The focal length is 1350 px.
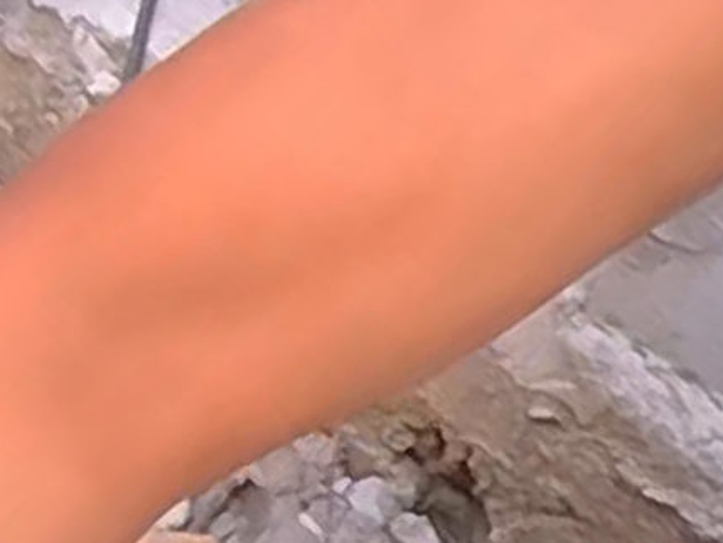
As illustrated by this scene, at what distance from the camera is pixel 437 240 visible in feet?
0.85

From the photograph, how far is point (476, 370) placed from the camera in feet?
2.41

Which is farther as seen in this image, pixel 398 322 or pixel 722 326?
pixel 722 326

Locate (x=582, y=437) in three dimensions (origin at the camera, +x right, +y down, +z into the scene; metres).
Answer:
(0.108, 0.084, 0.708)

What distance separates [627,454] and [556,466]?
0.05m

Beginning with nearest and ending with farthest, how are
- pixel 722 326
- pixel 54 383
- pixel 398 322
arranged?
pixel 54 383, pixel 398 322, pixel 722 326

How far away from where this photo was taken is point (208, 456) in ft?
0.90

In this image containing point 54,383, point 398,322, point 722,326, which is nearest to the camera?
point 54,383

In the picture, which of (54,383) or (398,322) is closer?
(54,383)

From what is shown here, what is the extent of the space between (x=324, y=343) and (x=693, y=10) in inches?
3.52

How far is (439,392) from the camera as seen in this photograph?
76.2 centimetres

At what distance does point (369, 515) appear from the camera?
0.82 m

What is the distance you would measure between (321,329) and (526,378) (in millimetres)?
460

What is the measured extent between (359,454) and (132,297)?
0.59 metres

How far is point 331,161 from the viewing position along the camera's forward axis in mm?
256

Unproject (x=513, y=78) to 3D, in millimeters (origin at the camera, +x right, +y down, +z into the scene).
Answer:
(27, -35, 254)

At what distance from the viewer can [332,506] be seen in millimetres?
803

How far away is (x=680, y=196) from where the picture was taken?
0.28 m

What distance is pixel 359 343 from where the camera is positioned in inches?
10.69

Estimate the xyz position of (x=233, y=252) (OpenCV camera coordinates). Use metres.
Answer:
(-0.024, -0.004, 0.255)

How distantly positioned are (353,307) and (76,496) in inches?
2.54

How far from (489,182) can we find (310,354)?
0.05 m
